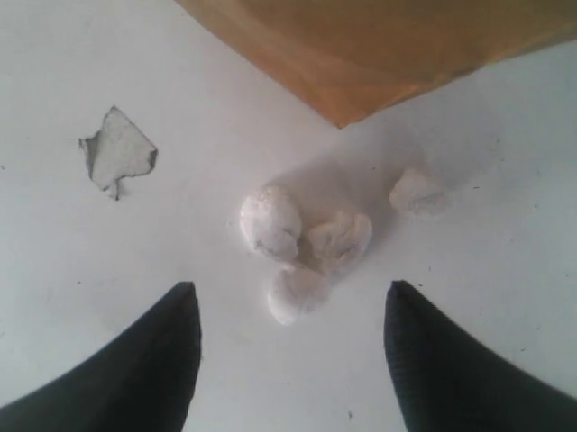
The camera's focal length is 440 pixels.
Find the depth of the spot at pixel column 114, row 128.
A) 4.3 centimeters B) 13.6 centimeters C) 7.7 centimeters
B
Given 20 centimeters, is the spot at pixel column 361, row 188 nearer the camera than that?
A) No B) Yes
B
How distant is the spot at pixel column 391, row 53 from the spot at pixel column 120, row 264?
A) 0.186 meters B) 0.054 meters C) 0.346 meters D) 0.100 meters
D
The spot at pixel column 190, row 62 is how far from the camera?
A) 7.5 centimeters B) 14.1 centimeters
B
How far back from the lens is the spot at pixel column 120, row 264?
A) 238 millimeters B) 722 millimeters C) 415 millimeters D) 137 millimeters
D
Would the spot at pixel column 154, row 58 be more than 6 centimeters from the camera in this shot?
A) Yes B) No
A
